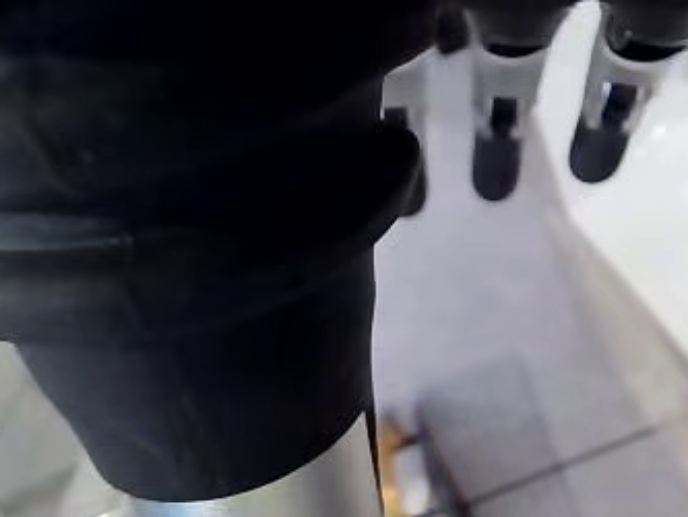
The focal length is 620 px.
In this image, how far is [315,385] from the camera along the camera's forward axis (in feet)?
0.236

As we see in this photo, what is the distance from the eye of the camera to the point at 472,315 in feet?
2.063

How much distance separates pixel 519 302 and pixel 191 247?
0.600 m

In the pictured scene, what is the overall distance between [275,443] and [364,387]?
0.015 meters

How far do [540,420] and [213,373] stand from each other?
0.697 metres

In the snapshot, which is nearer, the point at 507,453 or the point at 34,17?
the point at 34,17

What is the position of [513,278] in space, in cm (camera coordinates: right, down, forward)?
(16.9, 1.9, 60.9)

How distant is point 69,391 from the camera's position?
0.067 metres

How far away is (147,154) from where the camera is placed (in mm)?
50

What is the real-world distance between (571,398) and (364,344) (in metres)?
0.669

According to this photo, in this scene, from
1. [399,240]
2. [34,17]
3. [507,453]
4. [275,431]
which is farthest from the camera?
[507,453]

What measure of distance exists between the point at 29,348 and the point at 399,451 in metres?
0.646

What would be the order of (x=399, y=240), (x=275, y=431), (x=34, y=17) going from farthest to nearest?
(x=399, y=240) → (x=275, y=431) → (x=34, y=17)

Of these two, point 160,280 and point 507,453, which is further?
point 507,453

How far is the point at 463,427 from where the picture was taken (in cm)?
69.7

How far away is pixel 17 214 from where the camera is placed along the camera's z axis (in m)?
0.054

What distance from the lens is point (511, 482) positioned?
0.741m

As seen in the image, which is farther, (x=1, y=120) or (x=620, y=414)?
(x=620, y=414)

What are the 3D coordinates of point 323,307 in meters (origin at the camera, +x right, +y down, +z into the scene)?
(-0.002, 0.005, 0.067)

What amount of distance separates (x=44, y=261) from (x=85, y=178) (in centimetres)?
1.1

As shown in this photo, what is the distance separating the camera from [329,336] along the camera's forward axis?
7.0cm

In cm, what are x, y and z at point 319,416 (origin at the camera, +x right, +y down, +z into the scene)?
(-0.3, 1.8, 7.4)

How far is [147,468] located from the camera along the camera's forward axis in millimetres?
72
